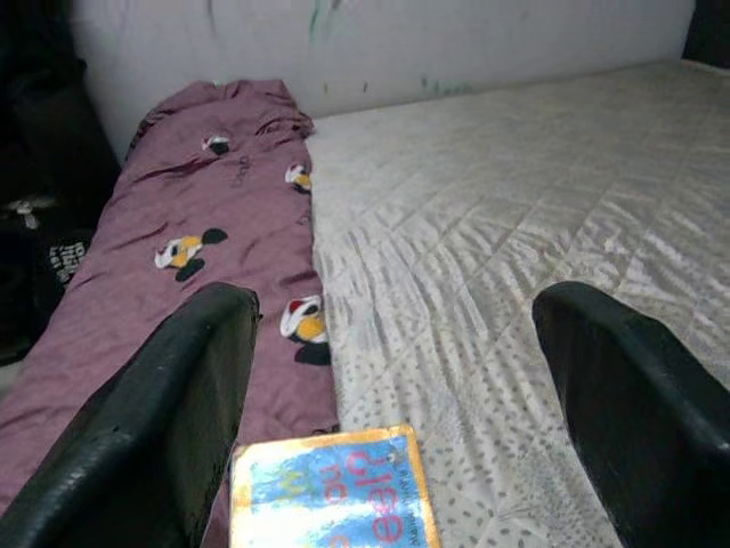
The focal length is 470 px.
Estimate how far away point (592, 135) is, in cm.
109.7
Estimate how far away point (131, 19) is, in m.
1.233
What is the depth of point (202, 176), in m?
1.071
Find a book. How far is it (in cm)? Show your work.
Location: (332, 502)
Edges: (230, 486), (426, 486)
Size in the image = 426 − 230 = 196 px
Real size ≈ 18.6 cm
Depth = focal length × real size / size in the image = 470 × 18.6 / 196 = 44.6 cm
